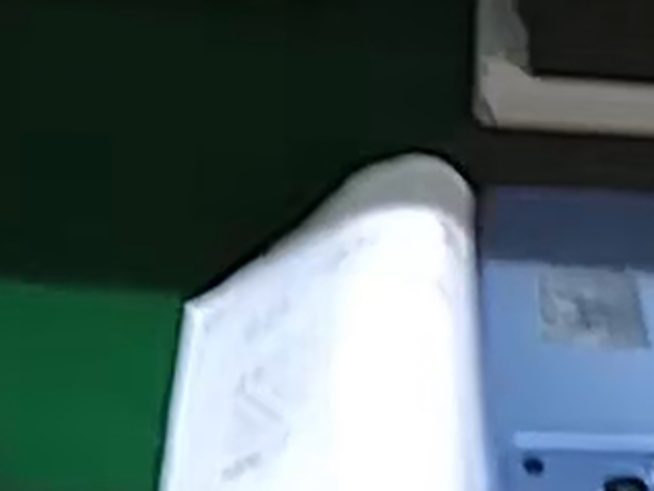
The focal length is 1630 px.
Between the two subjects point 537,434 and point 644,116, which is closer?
point 537,434

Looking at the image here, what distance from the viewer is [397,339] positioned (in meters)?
0.492

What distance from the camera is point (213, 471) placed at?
1.644ft

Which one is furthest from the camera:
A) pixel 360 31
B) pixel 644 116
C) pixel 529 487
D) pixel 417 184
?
pixel 360 31

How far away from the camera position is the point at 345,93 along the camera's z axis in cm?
81.2

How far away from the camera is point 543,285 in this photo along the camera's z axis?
53.8 centimetres

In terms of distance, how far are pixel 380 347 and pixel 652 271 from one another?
111mm

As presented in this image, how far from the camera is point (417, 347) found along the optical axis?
49.1 cm

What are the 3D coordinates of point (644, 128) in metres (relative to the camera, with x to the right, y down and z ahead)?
(0.121, -0.045, 0.620)

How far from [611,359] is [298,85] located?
329mm

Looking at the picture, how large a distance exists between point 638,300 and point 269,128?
310 mm

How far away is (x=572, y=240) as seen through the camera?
553 mm

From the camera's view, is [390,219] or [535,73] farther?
[535,73]

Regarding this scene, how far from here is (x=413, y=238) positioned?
0.514m

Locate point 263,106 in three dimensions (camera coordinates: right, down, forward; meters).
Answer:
(-0.031, -0.068, 0.804)

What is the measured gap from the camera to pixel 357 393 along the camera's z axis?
0.484 meters

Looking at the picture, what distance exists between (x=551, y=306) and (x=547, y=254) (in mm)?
23

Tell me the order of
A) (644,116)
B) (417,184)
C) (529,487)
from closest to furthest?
(529,487), (417,184), (644,116)

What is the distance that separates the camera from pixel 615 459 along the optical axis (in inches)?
19.25

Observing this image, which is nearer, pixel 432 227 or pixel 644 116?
pixel 432 227

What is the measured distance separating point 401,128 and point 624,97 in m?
0.195

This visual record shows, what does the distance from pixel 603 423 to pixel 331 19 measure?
1.189 feet

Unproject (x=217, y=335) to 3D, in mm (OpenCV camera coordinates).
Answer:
(-37, 30, 555)
